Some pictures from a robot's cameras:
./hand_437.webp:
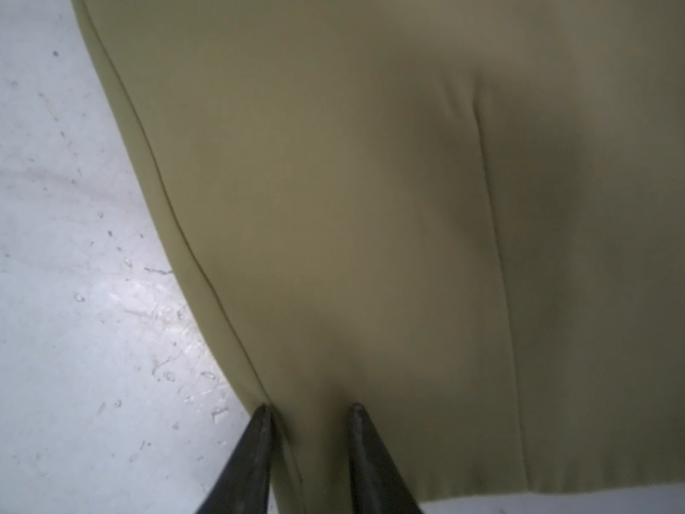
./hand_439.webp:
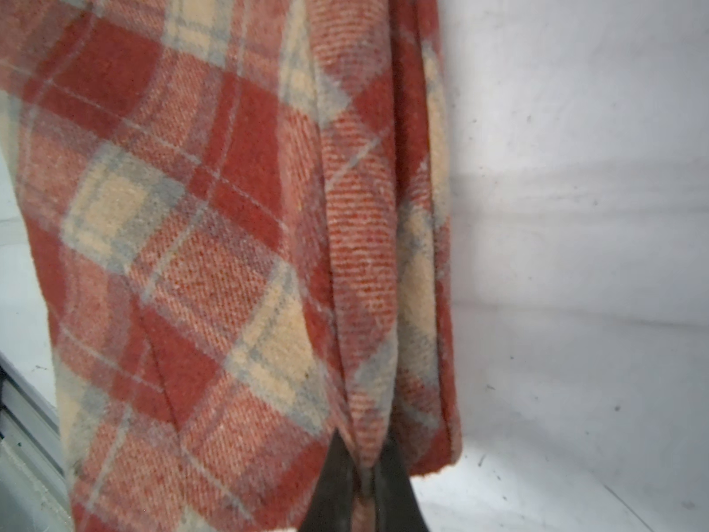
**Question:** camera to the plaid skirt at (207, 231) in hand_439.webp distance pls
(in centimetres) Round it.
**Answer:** 12

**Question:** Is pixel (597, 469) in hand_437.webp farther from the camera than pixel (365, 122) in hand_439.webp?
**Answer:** Yes

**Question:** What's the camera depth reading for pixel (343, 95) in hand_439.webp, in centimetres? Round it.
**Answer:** 8

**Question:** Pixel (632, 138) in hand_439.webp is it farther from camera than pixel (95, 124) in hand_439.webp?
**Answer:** No

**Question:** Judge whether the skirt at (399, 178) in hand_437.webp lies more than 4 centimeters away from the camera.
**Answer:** Yes

